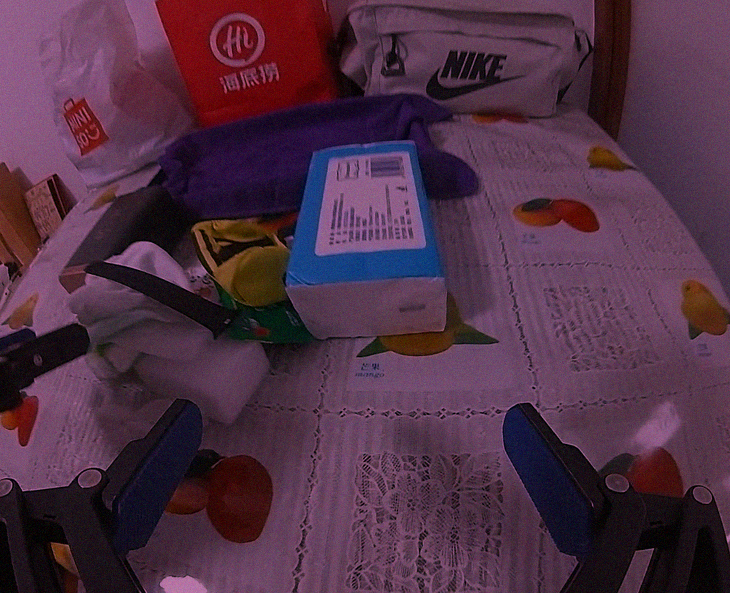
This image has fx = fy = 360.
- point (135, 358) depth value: 7.6 in.
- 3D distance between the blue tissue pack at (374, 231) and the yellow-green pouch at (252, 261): 3.2 in.
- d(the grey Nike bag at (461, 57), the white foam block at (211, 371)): 18.4 in.
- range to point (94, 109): 14.6 in.
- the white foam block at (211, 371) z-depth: 7.2 in.
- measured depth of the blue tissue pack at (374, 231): 8.3 in.
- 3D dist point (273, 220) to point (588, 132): 17.7 in.
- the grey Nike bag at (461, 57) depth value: 15.3 in.
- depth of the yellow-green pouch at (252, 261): 8.8 in.
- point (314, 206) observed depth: 9.4 in.
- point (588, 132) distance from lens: 16.0 in.
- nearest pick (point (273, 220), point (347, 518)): Point (347, 518).
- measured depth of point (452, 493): 6.4 in.
